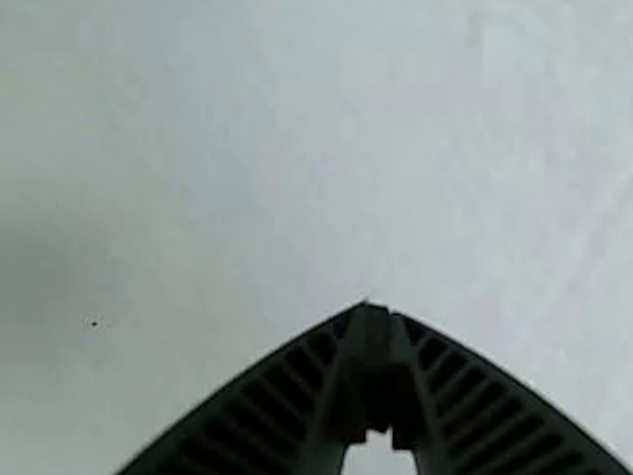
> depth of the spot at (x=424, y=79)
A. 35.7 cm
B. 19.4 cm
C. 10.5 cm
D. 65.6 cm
B
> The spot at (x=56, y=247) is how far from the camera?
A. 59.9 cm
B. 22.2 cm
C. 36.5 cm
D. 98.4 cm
B
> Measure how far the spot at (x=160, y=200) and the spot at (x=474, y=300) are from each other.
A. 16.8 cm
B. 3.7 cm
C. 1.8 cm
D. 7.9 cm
D
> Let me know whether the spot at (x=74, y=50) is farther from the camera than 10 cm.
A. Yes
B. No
A
